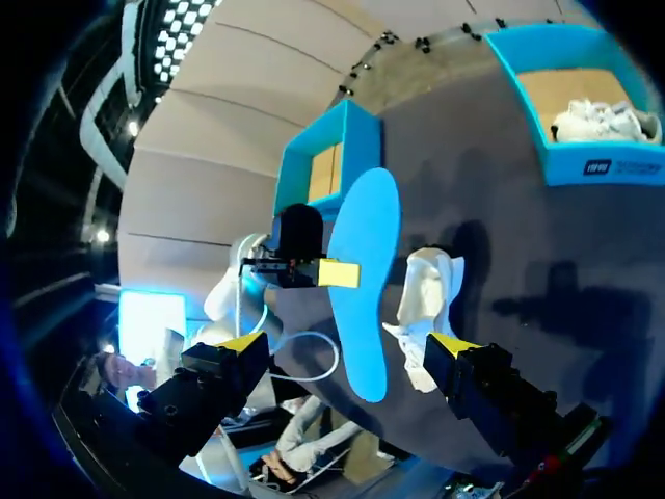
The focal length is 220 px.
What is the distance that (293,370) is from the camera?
0.817 m

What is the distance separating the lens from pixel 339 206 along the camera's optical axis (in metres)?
0.551

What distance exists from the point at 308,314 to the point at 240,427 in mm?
2463

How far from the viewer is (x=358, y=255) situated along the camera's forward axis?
209mm

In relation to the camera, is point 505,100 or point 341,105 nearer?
point 505,100

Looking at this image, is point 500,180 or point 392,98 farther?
point 392,98

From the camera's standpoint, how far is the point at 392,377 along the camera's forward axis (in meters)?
0.475

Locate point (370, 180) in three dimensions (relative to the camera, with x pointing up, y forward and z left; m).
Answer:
(0.079, 0.219, -0.024)

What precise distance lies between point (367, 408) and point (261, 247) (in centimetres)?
51.9

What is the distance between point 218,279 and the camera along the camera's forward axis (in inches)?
67.49

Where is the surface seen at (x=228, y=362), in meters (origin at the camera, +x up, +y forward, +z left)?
(-0.042, 0.070, 0.047)

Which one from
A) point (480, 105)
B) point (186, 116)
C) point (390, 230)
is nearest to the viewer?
point (390, 230)

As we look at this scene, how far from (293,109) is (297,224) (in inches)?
91.07

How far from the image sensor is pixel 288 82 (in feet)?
5.558

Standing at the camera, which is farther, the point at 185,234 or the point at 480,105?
the point at 185,234

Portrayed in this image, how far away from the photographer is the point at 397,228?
0.185 m

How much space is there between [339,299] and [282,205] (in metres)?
0.620

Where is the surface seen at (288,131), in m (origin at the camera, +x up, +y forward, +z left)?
(1.306, 1.981, 0.624)

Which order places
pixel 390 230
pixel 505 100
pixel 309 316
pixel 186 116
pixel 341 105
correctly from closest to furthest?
pixel 390 230 < pixel 505 100 < pixel 341 105 < pixel 309 316 < pixel 186 116

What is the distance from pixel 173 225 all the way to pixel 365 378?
1.856 metres

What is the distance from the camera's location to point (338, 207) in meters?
0.560

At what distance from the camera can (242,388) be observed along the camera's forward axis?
7.6 cm

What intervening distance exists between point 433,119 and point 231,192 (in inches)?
65.25
